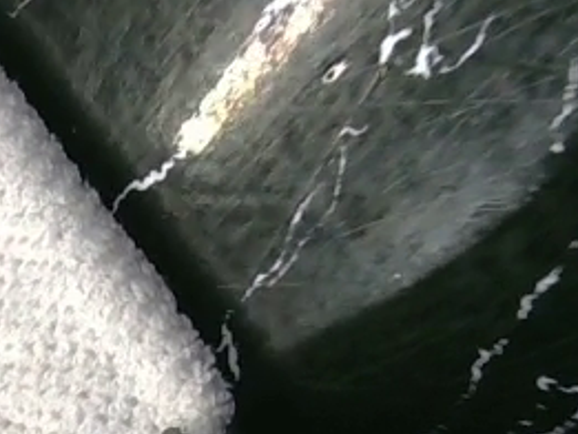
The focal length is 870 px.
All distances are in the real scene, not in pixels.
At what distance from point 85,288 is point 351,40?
0.206ft

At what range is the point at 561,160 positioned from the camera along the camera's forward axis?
0.112 meters

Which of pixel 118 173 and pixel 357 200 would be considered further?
pixel 118 173

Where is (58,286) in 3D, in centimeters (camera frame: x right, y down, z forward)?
(-4.1, 1.2, 15.3)

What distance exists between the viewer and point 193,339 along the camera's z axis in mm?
147

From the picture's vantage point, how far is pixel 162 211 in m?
0.147

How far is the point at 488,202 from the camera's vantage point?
4.65 inches

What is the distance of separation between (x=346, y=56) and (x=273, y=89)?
13 millimetres

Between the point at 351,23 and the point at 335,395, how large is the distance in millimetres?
56

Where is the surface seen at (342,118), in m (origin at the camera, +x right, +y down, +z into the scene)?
(0.007, -0.014, 0.126)

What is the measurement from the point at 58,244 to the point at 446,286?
0.226ft

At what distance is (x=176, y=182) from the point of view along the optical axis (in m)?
0.144

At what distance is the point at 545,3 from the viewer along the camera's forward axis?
110 mm

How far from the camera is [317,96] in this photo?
12.8 cm

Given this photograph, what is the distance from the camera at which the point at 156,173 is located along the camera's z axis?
0.480 ft

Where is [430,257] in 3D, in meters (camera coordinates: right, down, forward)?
(0.020, 0.006, 0.124)

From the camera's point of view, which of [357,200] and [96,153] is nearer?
[357,200]

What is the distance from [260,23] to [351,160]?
0.94 inches

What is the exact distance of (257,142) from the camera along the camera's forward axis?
5.30 inches

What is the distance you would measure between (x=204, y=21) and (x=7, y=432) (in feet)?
0.296

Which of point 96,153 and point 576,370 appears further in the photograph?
point 96,153
